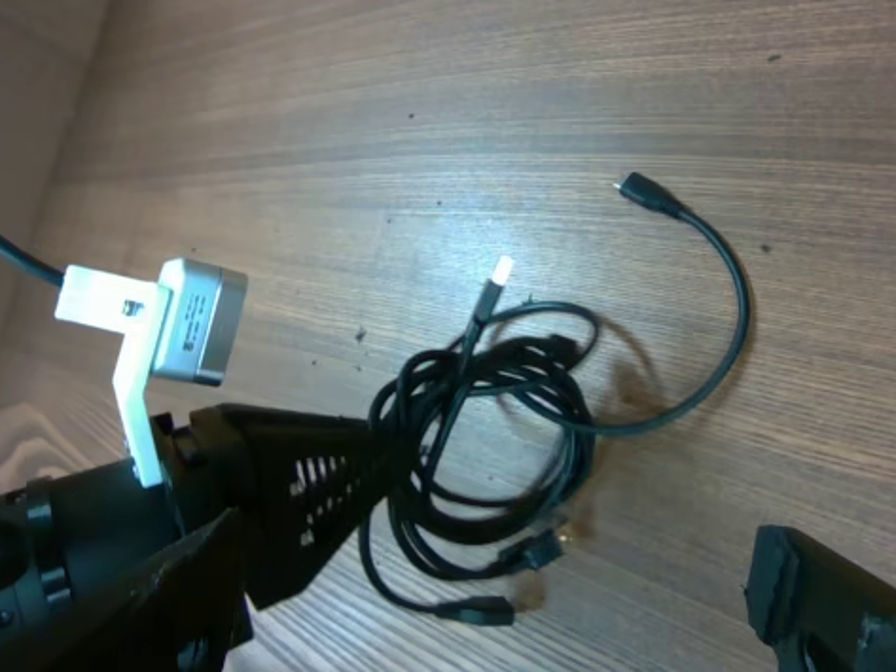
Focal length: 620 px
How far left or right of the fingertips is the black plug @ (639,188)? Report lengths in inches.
3.0 right
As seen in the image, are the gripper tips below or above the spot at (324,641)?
above
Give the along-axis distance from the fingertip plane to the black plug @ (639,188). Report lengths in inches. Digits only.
11.5
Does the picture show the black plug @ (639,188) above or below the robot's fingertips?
above
